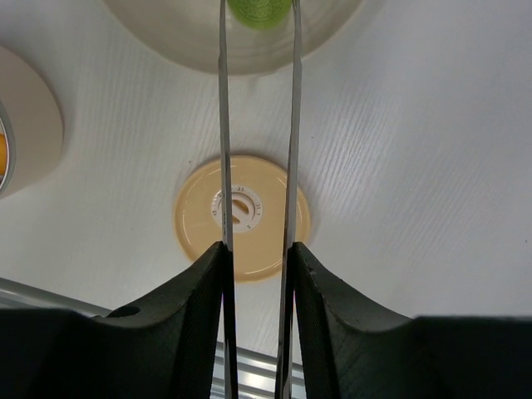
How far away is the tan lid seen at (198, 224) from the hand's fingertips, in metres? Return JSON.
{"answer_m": 0.138}

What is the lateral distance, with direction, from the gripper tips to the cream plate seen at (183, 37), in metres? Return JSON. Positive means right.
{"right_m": -0.053}

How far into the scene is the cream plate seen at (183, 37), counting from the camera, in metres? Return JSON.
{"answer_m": 0.226}

